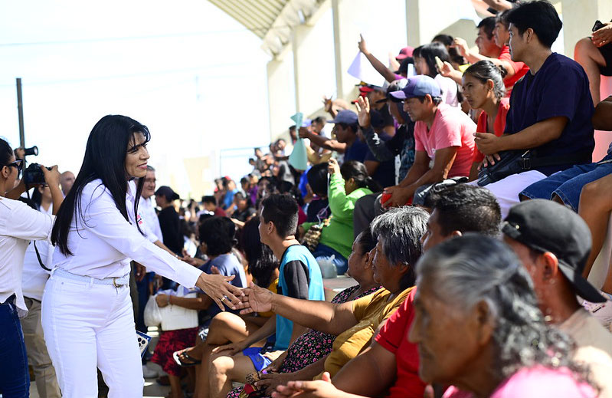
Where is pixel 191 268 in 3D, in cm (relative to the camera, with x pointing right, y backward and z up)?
(-59, -354, -36)

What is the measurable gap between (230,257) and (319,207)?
1638 millimetres

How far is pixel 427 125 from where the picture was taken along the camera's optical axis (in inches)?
211

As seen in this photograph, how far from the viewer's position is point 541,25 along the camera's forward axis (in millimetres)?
3928

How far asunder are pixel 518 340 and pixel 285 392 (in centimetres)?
133

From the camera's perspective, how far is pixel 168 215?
8898mm

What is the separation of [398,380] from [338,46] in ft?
38.4

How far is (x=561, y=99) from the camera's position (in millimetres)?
3738

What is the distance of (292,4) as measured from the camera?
1819 centimetres

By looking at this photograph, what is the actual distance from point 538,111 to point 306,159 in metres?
5.36

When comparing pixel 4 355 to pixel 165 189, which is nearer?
pixel 4 355

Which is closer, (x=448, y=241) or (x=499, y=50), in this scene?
(x=448, y=241)

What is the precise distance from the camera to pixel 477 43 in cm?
587

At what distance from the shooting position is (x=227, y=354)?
14.7ft

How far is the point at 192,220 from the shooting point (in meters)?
18.0

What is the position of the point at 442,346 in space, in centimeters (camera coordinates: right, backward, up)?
(31, -158, -34)

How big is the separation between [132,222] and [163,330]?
265 cm

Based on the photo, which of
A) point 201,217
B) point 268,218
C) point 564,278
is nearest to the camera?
point 564,278

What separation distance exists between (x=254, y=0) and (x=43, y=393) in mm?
18566

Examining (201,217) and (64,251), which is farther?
(201,217)

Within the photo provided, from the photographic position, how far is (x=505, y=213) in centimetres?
376

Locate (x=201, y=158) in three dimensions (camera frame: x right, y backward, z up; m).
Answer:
(-3.89, -25.73, 1.52)

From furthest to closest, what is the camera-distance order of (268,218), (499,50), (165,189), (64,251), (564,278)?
1. (165,189)
2. (499,50)
3. (268,218)
4. (64,251)
5. (564,278)
